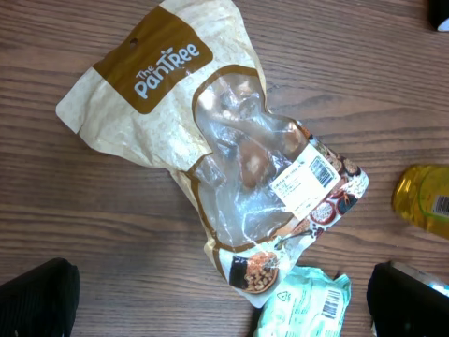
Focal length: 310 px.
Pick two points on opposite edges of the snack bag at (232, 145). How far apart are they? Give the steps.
Physical size ≈ 20.9 cm
Opposite edges: (125, 41), (321, 231)
Apparent size = √((321 − 125)² + (231 − 41)²) = 273 px
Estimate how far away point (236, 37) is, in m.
0.228
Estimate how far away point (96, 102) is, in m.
0.211
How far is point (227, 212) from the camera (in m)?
0.225
